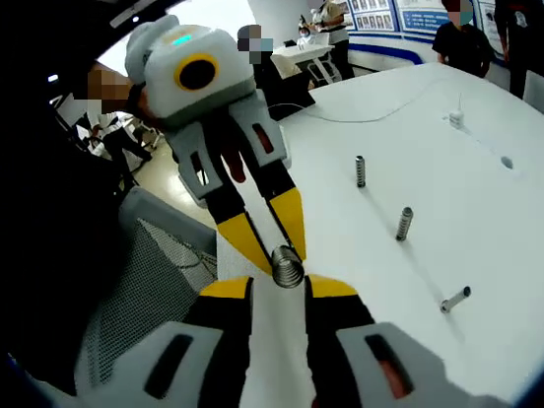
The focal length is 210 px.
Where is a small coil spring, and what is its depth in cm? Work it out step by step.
Position in the image: (288, 270)
Opposite edges: (272, 268), (302, 265)
Apparent size = √((302 - 272)² + (268 - 265)²) = 30 px
True size ≈ 1.8 cm
Depth = focal length × true size / apparent size = 210 × 1.8 / 30 = 12.6 cm
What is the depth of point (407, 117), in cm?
44.2
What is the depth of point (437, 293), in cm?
16.4
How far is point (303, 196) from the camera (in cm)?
35.7
